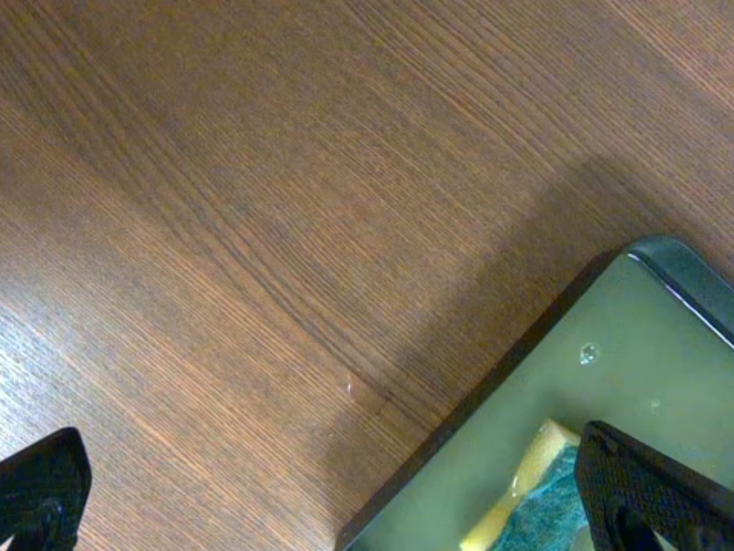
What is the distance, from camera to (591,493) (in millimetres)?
94

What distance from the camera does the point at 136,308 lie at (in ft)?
0.957

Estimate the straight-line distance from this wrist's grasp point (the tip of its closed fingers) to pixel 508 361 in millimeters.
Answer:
222

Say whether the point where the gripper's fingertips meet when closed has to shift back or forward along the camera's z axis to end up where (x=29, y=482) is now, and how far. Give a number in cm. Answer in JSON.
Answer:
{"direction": "back", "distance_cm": 2.1}

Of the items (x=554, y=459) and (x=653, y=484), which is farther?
(x=554, y=459)

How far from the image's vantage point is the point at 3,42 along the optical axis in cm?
28.7

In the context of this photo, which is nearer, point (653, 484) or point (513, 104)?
point (653, 484)

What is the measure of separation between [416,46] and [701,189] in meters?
0.193

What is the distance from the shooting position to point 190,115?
0.964ft

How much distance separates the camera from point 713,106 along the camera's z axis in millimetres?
312

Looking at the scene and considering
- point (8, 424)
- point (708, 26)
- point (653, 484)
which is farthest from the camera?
point (708, 26)

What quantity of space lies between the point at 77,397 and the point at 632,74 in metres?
0.390

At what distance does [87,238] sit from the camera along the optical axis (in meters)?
0.290

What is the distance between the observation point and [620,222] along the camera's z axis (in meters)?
0.308

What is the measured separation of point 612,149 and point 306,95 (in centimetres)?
18.8

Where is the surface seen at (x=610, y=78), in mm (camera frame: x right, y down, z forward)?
(147, -119, 308)

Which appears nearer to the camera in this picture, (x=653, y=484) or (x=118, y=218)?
(x=653, y=484)

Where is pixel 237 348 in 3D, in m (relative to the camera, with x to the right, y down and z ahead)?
(-0.078, 0.044, 0.295)

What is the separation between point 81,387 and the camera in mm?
290

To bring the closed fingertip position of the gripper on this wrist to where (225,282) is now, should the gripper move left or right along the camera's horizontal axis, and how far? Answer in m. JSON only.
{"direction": "left", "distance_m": 0.079}

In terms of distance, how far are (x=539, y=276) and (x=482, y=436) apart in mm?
102

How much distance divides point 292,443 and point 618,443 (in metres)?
0.240

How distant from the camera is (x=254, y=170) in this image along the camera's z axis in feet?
0.970

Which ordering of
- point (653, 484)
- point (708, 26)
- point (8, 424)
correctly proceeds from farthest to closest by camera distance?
1. point (708, 26)
2. point (8, 424)
3. point (653, 484)

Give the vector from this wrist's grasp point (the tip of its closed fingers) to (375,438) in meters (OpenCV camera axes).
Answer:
(0.011, 0.064, 0.205)

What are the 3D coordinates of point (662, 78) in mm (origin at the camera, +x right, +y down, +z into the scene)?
(179, -119, 310)

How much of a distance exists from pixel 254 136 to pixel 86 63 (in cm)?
11.3
